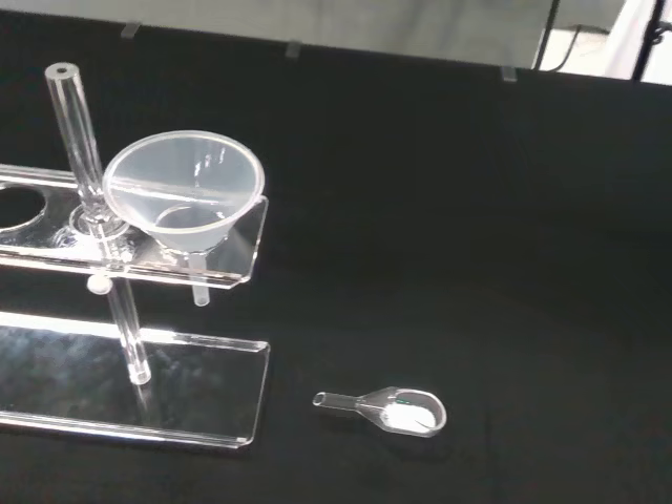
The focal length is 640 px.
[request] Taking depth into account, what's the distance between the point at (x=60, y=450) and the point at (x=139, y=268)? Roughly is fine.
[reply] ~194 millimeters
[request] Taking depth into account, what's the distance between the point at (x=482, y=145) and the point at (x=126, y=270)? Roughly is fine.
[reply] ~534 millimeters
[request] Taking depth into account, what's the distance between the point at (x=42, y=142) and the point at (x=45, y=223)? Roughly is fine.
[reply] ~379 millimeters
[request] Estimate how far from the lens the point at (x=482, y=145) is. Roughly is fine.
[reply] ~795 millimeters
[request] What's the depth of the point at (x=45, y=223) in this frame? Roughly is fine.
[reply] ~396 millimeters
[request] Out of the point at (x=437, y=353) and the point at (x=42, y=142), which is closer in?
[reply] the point at (x=437, y=353)
[request] Checking: how far is the point at (x=139, y=268) from my camera right now? Roughly is fine.
[reply] ~378 millimeters
